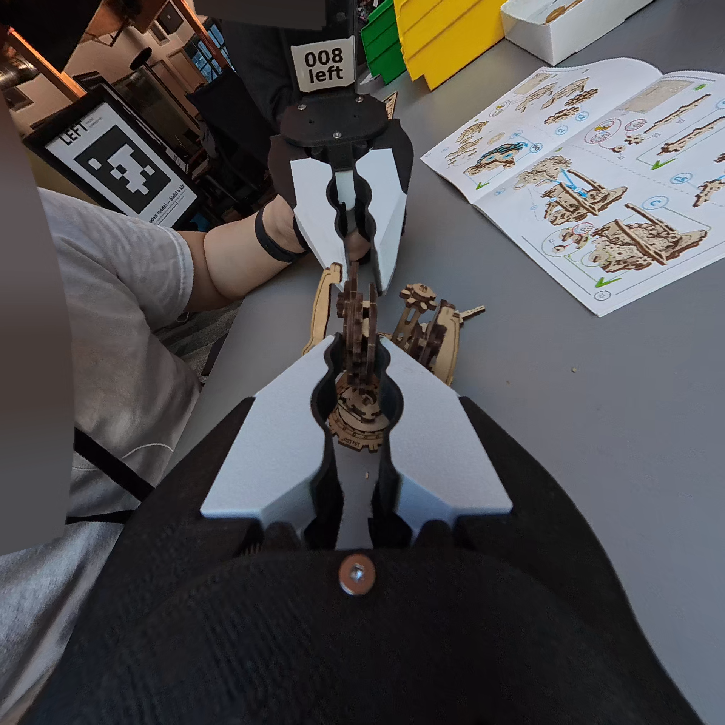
At what distance from the camera does the spot at pixel column 384, row 227 appear, in centimeters? Reply in plain English.
=> The spot at pixel column 384, row 227 is at a depth of 16.8 cm.
Which is farther away in this picture, the spot at pixel column 222, row 327 or the spot at pixel column 391, row 553? Reply in plain English.
=> Of the spot at pixel column 222, row 327 and the spot at pixel column 391, row 553, the one with the larger depth is the spot at pixel column 222, row 327.
Given the spot at pixel column 387, row 322 and the spot at pixel column 707, row 656, return the one closer to the camera. Reply in plain English.
=> Of the spot at pixel column 707, row 656 and the spot at pixel column 387, row 322, the one nearer the lens is the spot at pixel column 707, row 656.
Of the spot at pixel column 548, row 246 and the spot at pixel column 352, row 528, which one is farther from the camera? Reply in plain English.
=> Comparing the spot at pixel column 548, row 246 and the spot at pixel column 352, row 528, the more distant object is the spot at pixel column 548, row 246.
Quick check: how far is the spot at pixel column 548, row 246 from the spot at pixel column 352, row 528, in centimeters? Reply in plain English.
=> A string stretched from the spot at pixel column 548, row 246 to the spot at pixel column 352, row 528 would measure 19.9 cm.
